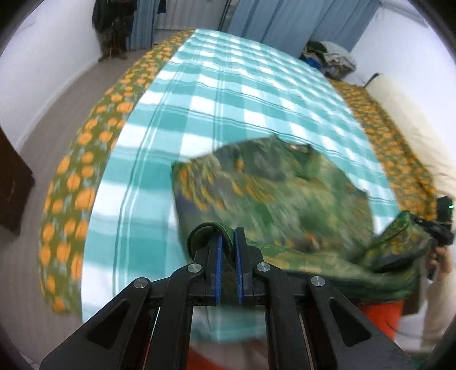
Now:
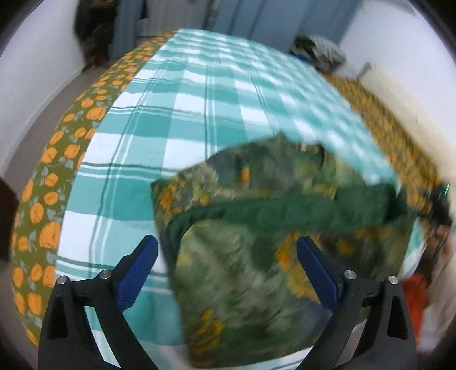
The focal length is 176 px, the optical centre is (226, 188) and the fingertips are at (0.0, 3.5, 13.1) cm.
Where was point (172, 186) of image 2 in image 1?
[188, 167]
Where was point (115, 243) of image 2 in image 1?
[141, 206]
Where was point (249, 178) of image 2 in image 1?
[243, 166]
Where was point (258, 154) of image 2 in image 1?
[252, 149]
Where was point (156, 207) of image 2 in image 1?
[174, 181]
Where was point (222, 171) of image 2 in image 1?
[224, 160]
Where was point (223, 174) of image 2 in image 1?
[224, 162]
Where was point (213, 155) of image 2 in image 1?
[218, 148]
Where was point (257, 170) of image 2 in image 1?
[249, 160]
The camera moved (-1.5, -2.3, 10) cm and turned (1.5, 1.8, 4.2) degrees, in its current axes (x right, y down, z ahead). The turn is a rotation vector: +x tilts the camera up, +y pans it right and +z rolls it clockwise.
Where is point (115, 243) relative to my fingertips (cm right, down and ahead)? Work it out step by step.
In image 1: (141, 206)
Lens distortion: too large to triangulate
Depth ~ 19.1 cm
Right of the camera ~ -14.7 cm
Down from the camera ~ 7.3 cm
Offset = (right, down, depth) - fingertips = (-14.7, 7.3, 19.1) - (0.0, 3.5, 13.1) = (-14.7, 3.8, 6.0) cm
Is that point where the fingertips would close? no
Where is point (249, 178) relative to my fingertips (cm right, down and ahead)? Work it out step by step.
In image 1: (243, 166)
Lens distortion: small
Without the rotation = (243, 166) rotated by (-1.5, -1.8, -4.2) degrees = (236, 170)
Shift in x = 236 - 249 = -13 px
Pixels from centre = 236 - 226 = 10 px
Depth = (focal length * move right - pixels from centre * move ahead) / shift = (176 * (-1.5) - 10 * 10) / (-13) = (-264 - 100) / (-13) = -364 / (-13) = 28.0 cm
Right of the camera = (x - centre x) * depth / focal length = (249 - 226) * 28.0 / 176 = 3.7 cm
Down from the camera = (y - centre y) * depth / focal length = (178 - 188) * 28.0 / 176 = -1.6 cm
Offset = (right, down, depth) - fingertips = (3.7, -1.6, 28.0) - (0.0, 3.5, 13.1) = (3.7, -5.1, 14.9) cm
Is that point where the fingertips would close? no
